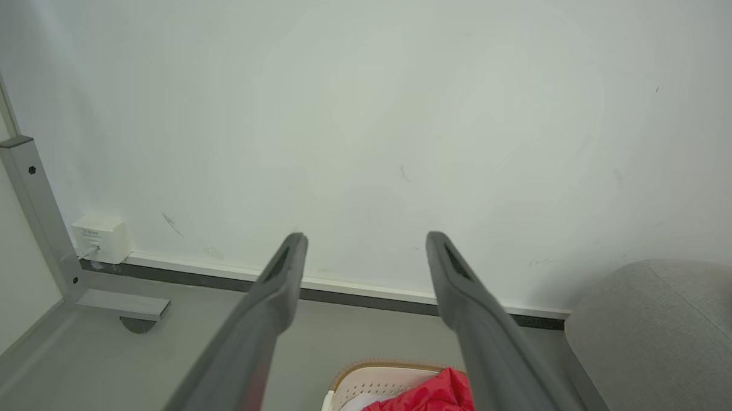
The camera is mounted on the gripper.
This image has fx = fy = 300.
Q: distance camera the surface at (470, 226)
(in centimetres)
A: 63.6
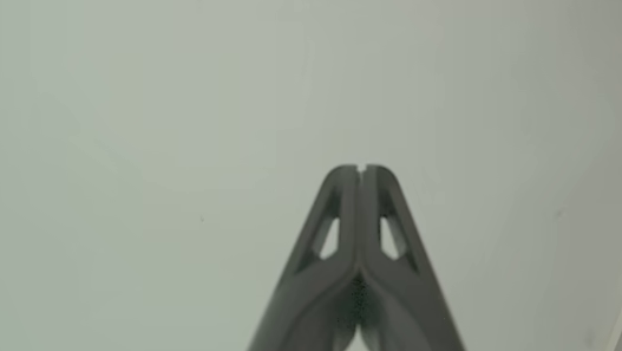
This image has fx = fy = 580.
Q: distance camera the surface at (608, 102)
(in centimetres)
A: 57.5
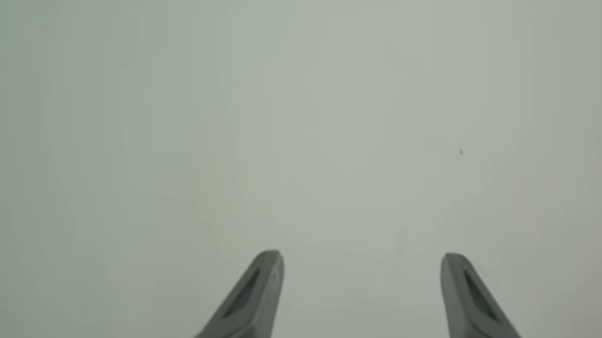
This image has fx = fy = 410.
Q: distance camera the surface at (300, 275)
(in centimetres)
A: 57.9
